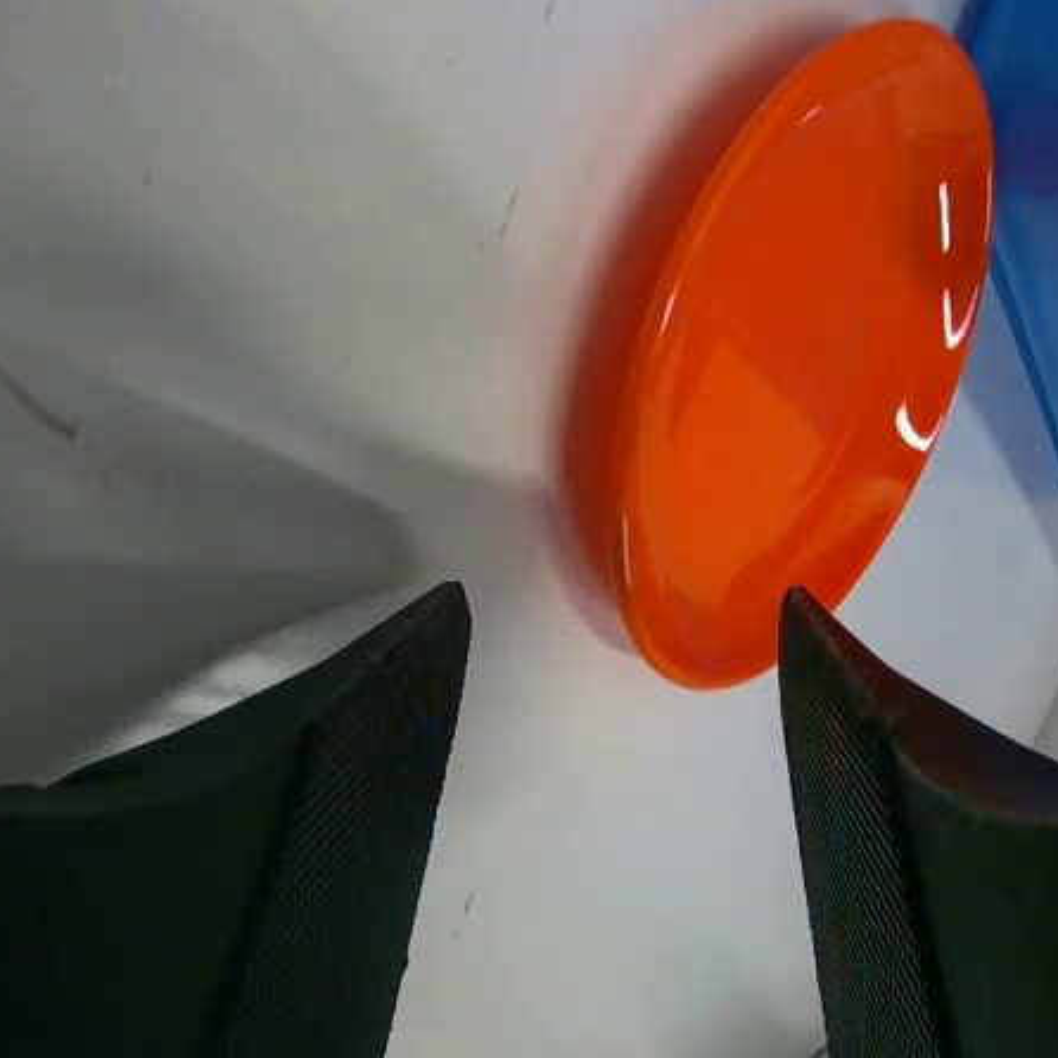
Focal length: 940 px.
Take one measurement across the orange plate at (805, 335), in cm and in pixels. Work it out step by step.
Actual size: about 14.1 cm
Edge pixels: (668, 675), (933, 28)
Apparent size = sqrt((933 - 668)^2 + (675 - 28)^2) = 699 px
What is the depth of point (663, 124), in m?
0.160
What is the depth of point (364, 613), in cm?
14.7
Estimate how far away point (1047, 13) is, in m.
0.216
